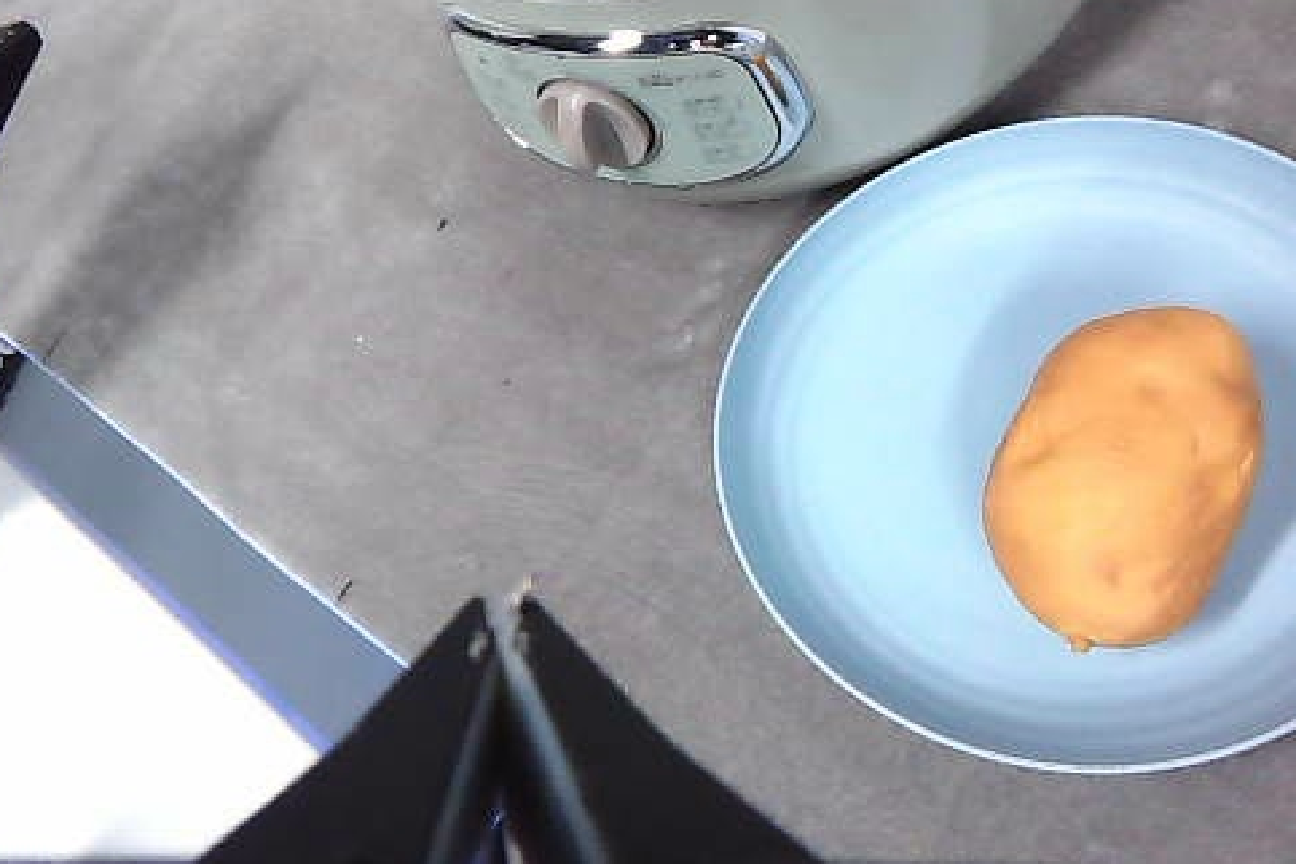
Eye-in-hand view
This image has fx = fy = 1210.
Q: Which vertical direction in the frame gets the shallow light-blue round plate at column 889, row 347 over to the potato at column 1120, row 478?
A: Down
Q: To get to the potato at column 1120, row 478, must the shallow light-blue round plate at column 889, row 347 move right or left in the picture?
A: Right
